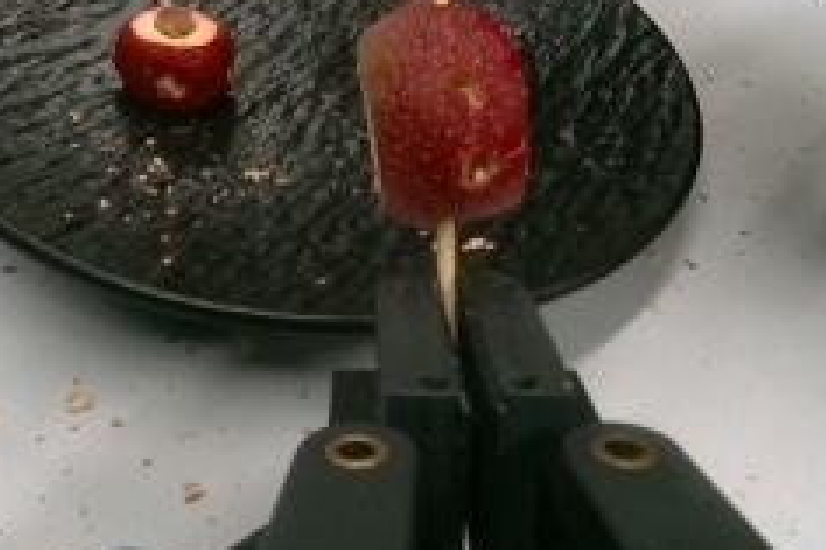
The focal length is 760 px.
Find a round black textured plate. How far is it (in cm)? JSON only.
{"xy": [211, 208], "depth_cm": 16.9}
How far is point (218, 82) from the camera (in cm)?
19.4
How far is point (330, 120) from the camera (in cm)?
20.3
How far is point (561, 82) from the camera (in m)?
0.222
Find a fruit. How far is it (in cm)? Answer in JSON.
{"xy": [173, 43], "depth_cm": 18.6}
